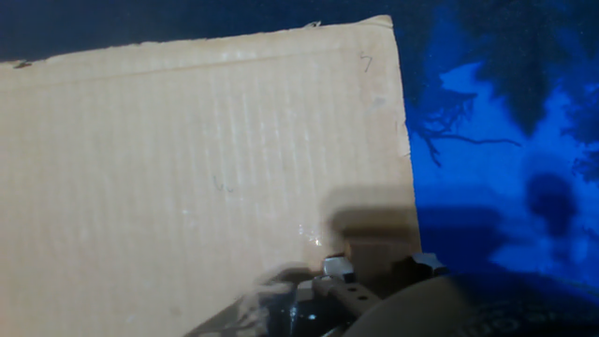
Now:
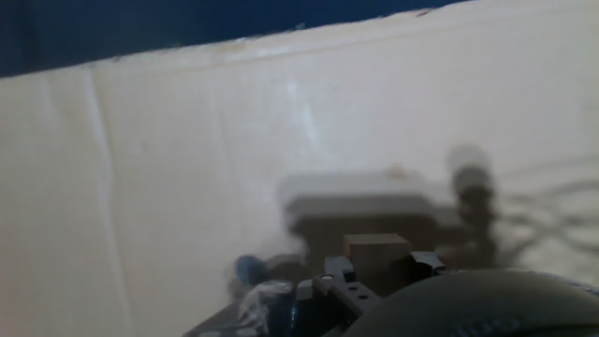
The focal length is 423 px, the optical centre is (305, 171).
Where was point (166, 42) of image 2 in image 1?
out of view
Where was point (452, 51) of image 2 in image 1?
[53, 113]
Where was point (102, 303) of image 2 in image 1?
out of view
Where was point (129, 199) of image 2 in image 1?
out of view
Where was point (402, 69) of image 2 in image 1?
out of view
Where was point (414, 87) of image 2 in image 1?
[5, 156]
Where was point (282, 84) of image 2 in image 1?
out of view
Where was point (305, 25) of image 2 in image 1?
out of view
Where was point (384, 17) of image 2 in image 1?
out of view
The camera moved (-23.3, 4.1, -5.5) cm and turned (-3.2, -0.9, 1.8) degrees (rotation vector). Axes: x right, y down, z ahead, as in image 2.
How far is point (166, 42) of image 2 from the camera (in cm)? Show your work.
In image 1: out of view, so can't triangulate
Depth by eye ≈ 28.5 cm
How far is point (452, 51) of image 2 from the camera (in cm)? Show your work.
In image 1: (53, 113)
Lens distortion: small
Without the rotation = (53, 113) rotated by (3.2, 0.9, -1.8) degrees = (58, 97)
Shift in x = 58 − 452 = -394 px
Pixels from centre = 58 − 305 = -247 px
Depth = (focal length × move right − pixels from centre × move ahead) ÷ shift = (423 × (-23.3) − (-247) × (-5.5)) ÷ (-394) = (-9855.9 − 1358.5) ÷ (-394) = -11214.4 ÷ (-394) = 28.5 cm
